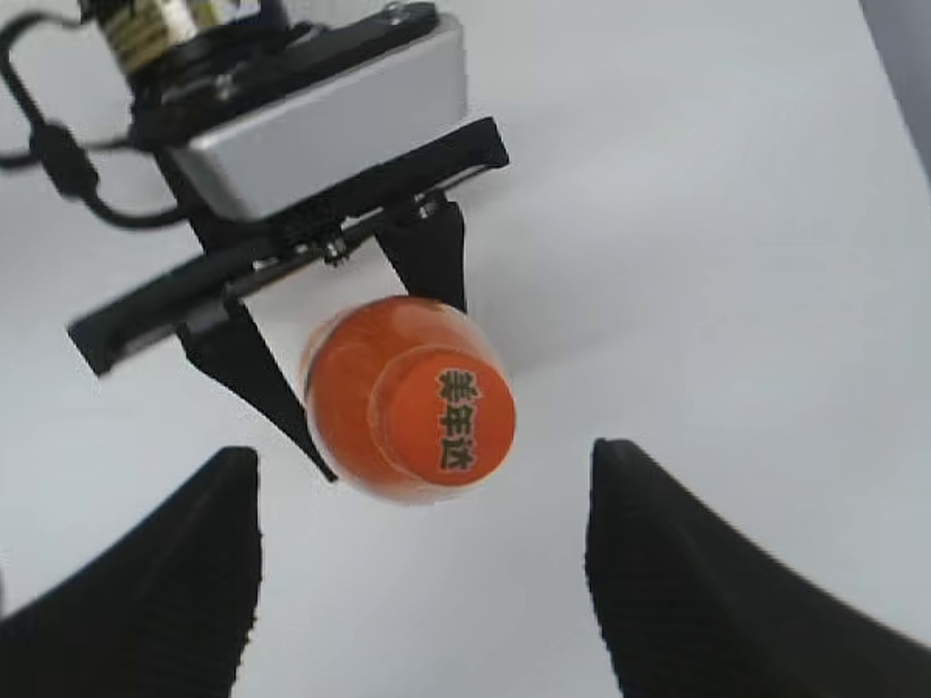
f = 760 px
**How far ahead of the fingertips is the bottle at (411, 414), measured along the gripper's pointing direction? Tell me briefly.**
4.5 centimeters from the fingertips.

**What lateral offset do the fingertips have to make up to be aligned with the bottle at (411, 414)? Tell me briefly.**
About 0.3 centimeters left, I think.

